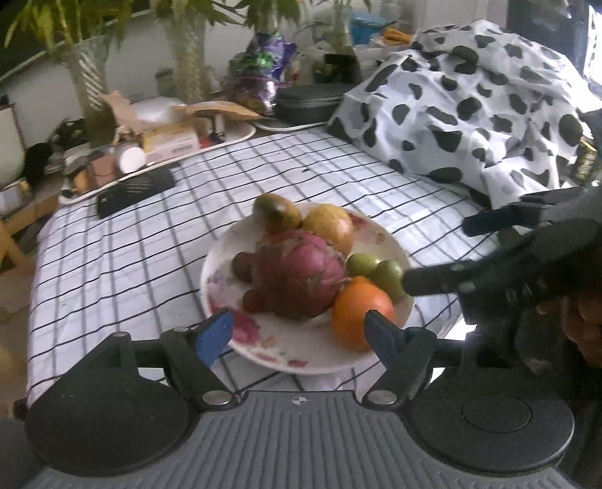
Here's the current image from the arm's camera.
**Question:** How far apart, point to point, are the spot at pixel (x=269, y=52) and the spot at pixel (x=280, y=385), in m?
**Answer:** 0.616 m

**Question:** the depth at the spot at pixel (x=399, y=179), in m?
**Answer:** 0.435 m

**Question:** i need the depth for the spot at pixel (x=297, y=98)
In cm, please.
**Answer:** 51.9 cm

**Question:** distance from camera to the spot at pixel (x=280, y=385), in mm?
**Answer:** 210 mm

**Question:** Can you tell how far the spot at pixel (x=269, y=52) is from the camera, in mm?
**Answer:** 497 mm

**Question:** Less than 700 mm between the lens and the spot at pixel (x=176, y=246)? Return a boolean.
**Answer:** true

